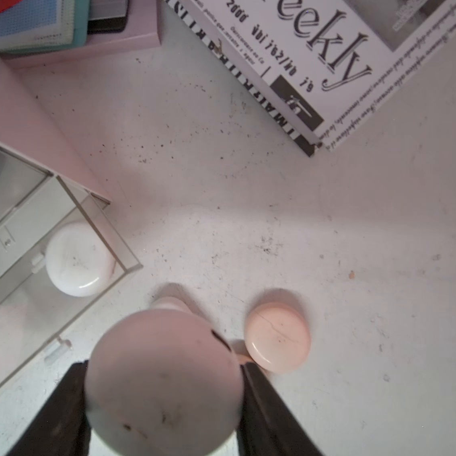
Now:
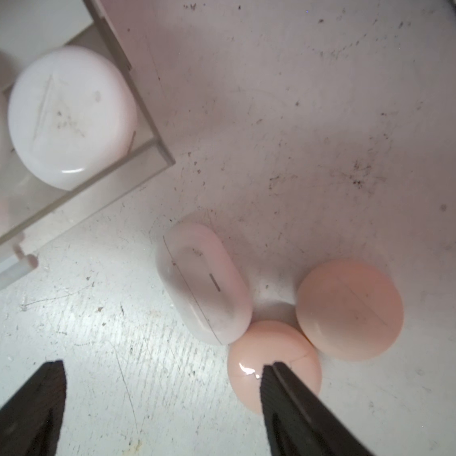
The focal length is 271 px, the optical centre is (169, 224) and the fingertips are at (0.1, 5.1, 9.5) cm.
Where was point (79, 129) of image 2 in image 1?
[86, 265]
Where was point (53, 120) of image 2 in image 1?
[70, 261]
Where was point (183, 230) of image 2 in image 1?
[161, 302]
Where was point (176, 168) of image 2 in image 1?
[150, 261]
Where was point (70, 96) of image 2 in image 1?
[79, 248]
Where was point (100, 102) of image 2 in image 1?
[95, 250]
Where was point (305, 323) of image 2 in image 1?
[251, 351]
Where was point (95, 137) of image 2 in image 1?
[94, 269]
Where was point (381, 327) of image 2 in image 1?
[296, 345]
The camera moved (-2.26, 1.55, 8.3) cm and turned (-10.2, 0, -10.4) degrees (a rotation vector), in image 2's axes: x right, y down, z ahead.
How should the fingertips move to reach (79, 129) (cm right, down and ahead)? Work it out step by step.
Match in image 1: (86, 265)
Lens distortion: small, but non-square pixels can throw off triangulation
Depth by eye ≈ 9.7 cm
Right of the camera ≈ -3.2 cm
Down from the camera ≈ -3.2 cm
Offset = (right, down, depth) − fingertips = (-3.2, -3.2, 9.7) − (0.1, 5.1, 9.5) = (-3.3, -8.3, 0.2) cm
Is that point where the fingertips would close? no
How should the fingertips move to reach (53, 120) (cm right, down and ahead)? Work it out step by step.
Match in image 1: (70, 261)
Lens distortion: small, but non-square pixels can throw off triangulation
Depth by eye ≈ 9.7 cm
Right of the camera ≈ -4.2 cm
Down from the camera ≈ -3.5 cm
Offset = (right, down, depth) − fingertips = (-4.2, -3.5, 9.7) − (0.1, 5.1, 9.5) = (-4.3, -8.6, 0.2) cm
Is that point where the fingertips would close? no
